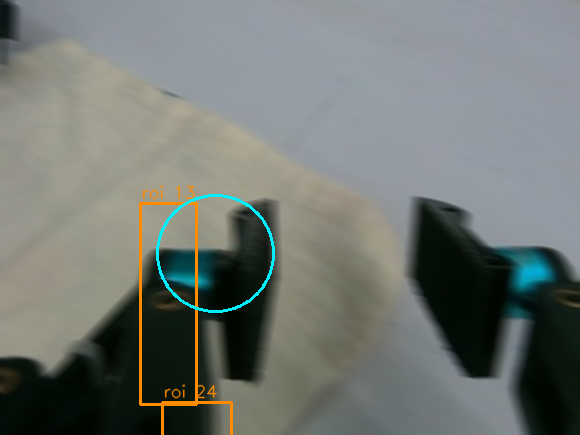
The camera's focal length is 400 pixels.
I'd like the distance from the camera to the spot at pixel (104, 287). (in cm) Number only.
17
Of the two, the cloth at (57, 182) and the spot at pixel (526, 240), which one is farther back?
cloth at (57, 182)
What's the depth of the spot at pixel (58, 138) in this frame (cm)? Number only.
23
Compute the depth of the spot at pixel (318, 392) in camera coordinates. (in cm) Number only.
14
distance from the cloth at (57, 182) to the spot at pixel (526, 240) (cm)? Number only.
23
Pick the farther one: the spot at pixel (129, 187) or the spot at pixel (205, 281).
spot at pixel (129, 187)
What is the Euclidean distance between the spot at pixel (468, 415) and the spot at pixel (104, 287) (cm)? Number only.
15
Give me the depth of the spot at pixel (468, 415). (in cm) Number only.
12
